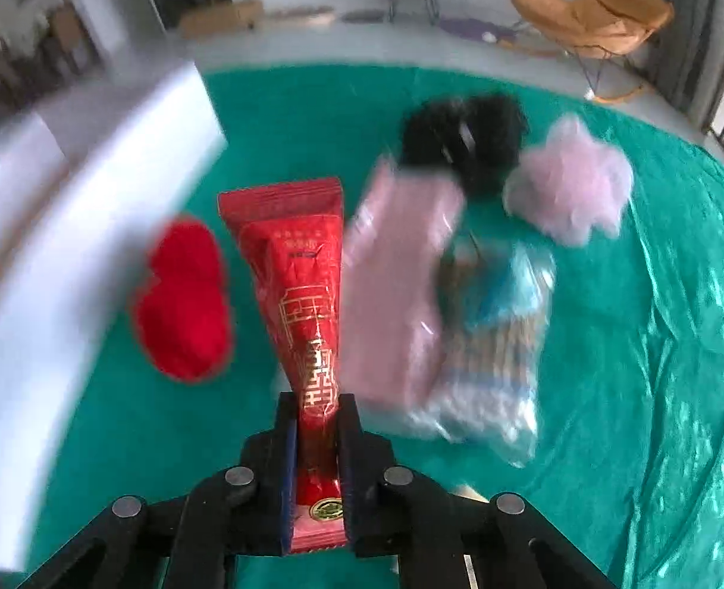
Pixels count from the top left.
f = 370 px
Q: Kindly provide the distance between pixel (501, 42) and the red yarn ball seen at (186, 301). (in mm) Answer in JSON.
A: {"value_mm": 2279}
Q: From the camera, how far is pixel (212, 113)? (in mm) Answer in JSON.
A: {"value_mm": 343}
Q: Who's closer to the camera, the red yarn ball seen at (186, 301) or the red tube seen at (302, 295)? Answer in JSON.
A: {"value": "red tube"}
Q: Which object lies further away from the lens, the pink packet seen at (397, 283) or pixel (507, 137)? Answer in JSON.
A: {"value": "pixel (507, 137)"}
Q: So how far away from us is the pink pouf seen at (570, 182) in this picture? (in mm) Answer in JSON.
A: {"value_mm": 208}
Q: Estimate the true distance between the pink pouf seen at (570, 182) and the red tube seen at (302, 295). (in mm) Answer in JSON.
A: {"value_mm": 201}
